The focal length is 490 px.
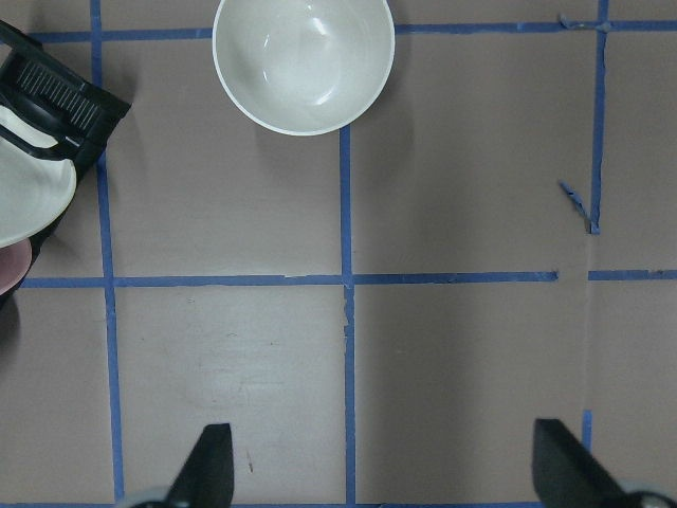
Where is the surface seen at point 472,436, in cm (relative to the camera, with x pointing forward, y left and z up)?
(50.2, -13.4, -18.5)

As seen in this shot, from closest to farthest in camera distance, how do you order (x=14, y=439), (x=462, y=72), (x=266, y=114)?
(x=266, y=114) < (x=462, y=72) < (x=14, y=439)

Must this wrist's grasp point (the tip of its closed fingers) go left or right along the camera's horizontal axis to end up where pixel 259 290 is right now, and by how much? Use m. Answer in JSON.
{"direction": "left", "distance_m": 0.094}

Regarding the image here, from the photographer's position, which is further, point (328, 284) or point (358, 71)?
point (328, 284)

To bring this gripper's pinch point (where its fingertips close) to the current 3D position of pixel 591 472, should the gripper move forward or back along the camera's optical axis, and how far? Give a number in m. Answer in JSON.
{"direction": "back", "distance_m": 0.046}

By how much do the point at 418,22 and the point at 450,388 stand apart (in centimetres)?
36.0

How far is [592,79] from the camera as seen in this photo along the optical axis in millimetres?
468

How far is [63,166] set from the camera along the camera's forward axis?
0.453 meters

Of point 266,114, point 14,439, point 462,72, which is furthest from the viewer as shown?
point 14,439

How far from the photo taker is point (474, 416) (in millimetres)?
500

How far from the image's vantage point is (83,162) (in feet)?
1.521

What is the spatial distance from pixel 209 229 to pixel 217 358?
131 mm

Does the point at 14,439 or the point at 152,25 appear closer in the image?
the point at 152,25

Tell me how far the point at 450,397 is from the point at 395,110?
291mm

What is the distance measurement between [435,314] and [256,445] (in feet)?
0.745

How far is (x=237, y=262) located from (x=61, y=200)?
16.3cm

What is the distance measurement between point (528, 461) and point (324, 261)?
293 millimetres

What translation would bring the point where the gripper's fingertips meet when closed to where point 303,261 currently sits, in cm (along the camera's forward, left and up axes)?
(32.8, 5.1, 5.2)

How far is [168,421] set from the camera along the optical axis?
505mm

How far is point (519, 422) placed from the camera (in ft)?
1.638

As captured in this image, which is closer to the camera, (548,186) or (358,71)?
(358,71)

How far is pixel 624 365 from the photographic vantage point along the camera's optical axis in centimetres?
49.2

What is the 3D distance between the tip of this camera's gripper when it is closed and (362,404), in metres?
0.353

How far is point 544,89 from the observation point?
1.541 ft

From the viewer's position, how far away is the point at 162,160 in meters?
0.482

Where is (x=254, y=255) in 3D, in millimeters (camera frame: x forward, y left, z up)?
(489, 87, 0)

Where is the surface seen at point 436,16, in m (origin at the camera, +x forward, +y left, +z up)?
(0.465, -0.090, 0.227)
